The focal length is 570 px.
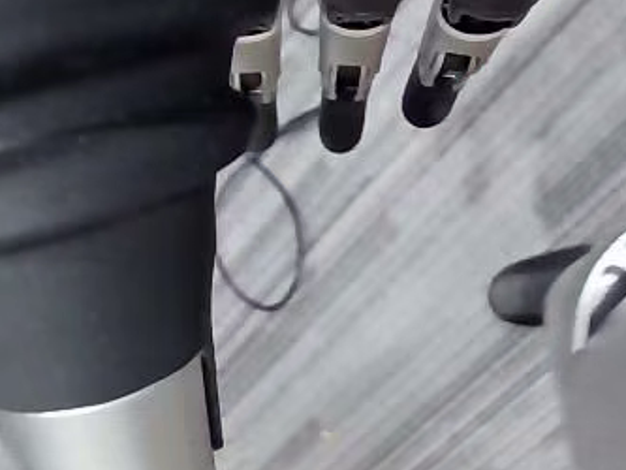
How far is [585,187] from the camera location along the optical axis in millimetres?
571

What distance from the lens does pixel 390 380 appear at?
0.63 meters

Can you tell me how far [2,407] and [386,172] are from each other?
60.8 cm

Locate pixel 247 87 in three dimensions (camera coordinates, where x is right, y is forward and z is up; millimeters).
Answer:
(-18, 151, 39)

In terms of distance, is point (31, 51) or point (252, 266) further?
point (252, 266)

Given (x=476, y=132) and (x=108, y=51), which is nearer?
(x=108, y=51)

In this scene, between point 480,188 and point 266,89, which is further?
point 480,188

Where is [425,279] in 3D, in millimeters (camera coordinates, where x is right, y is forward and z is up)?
(118, 619, -47)

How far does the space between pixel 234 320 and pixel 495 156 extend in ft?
1.15

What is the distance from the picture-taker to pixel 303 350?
66.8 cm

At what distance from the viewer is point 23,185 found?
4.4 cm

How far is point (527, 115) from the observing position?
0.59 meters

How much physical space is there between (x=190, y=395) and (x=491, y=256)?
0.57 m

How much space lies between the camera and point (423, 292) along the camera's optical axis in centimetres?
61.8

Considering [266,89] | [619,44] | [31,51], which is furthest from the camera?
[619,44]

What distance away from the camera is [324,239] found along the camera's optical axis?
2.184 feet

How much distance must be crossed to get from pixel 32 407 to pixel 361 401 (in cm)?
61.8

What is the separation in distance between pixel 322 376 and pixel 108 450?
2.050 feet

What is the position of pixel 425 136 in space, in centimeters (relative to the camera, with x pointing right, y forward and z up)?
(11.7, 62.9, 10.4)

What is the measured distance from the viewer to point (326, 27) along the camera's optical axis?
0.15m

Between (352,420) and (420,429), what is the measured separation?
0.246ft

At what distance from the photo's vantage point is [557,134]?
0.58 metres

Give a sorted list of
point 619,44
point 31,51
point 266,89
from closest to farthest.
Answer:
point 31,51
point 266,89
point 619,44
